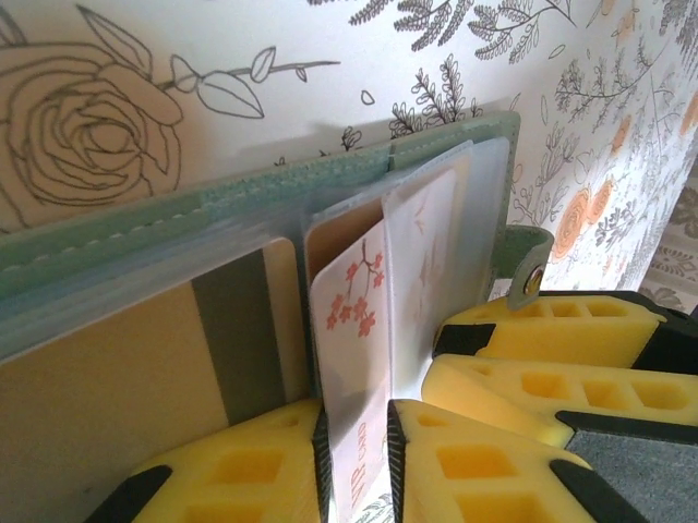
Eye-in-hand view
[request] how much do we translate the arm in the plane perpendicular to the gripper's axis to target the tan card located at 338,234
[reply] Left: 0.00 m and up: 0.04 m.
